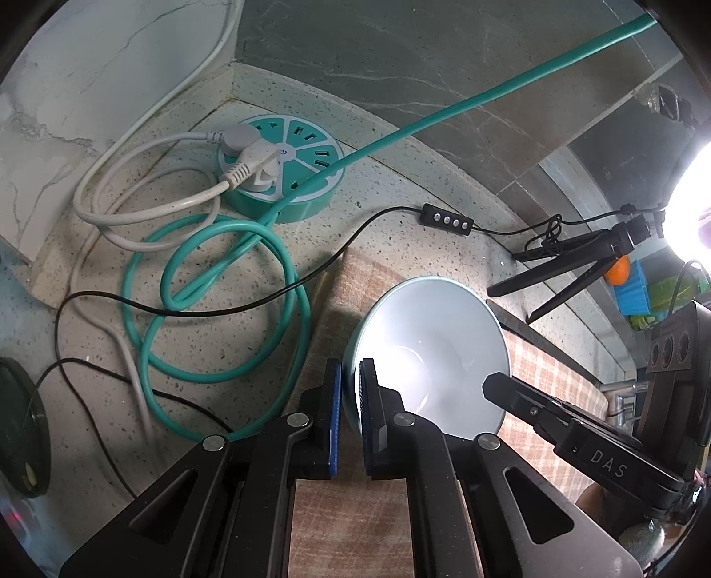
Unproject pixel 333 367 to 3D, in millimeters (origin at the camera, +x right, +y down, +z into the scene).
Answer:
(-7, 30, 113)

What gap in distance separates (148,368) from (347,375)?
0.485 ft

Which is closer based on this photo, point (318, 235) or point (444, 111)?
point (444, 111)

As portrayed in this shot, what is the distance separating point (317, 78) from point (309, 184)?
0.502ft

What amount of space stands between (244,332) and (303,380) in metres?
0.06

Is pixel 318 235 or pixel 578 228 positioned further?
pixel 578 228

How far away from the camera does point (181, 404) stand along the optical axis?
0.15 meters

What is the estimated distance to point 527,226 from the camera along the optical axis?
0.30 meters

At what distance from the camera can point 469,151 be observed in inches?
9.81

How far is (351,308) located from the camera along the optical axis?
0.18 metres

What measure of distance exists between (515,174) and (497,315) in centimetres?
16.6

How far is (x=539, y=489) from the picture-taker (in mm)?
43

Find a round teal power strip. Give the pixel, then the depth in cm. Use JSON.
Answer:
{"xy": [285, 178], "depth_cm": 20.4}

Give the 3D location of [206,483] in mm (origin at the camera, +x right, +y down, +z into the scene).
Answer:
(-36, 47, 49)

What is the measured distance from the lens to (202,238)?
0.12 m

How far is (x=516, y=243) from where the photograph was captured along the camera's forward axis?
320 millimetres

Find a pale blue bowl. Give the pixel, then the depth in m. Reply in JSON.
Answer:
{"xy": [431, 347], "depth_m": 0.169}

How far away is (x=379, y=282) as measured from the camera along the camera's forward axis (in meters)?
0.20

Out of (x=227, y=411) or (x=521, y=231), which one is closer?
(x=227, y=411)

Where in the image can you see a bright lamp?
(693, 200)
